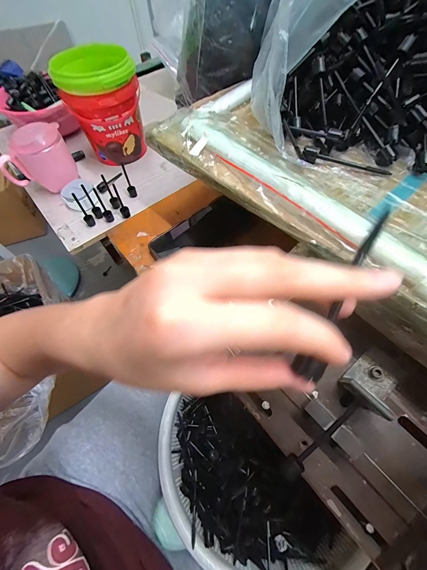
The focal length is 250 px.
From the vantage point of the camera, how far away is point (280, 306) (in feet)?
0.31

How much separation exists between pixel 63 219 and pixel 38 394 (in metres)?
0.40

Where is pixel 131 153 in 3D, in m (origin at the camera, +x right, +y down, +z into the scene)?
(-0.164, -0.264, 0.493)

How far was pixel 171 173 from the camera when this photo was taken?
1.578ft

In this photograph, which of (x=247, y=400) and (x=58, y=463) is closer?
(x=247, y=400)

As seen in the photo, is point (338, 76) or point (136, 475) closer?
point (338, 76)

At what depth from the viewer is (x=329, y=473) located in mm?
219

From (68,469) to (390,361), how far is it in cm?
42.4

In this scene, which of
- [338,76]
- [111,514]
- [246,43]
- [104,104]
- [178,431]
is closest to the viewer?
[338,76]

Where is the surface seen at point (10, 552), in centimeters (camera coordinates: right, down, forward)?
(-13.9, 18.2, 16.8)

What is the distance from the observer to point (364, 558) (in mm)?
331

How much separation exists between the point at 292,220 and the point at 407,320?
0.12 meters

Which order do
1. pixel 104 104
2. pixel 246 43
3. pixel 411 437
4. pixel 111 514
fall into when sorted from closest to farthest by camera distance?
1. pixel 411 437
2. pixel 111 514
3. pixel 246 43
4. pixel 104 104

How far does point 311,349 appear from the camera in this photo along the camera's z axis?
96mm

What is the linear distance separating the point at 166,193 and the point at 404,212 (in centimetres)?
36.8

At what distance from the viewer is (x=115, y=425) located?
0.38 metres

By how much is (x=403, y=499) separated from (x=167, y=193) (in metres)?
0.49

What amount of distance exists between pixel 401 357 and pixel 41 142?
22.33 inches

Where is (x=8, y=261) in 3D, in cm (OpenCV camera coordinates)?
(-60.7, -6.9, 72.8)

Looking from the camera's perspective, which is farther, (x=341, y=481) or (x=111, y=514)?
(x=111, y=514)

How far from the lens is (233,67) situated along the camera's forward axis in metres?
0.36

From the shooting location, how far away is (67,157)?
427 millimetres

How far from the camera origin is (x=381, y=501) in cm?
20.4
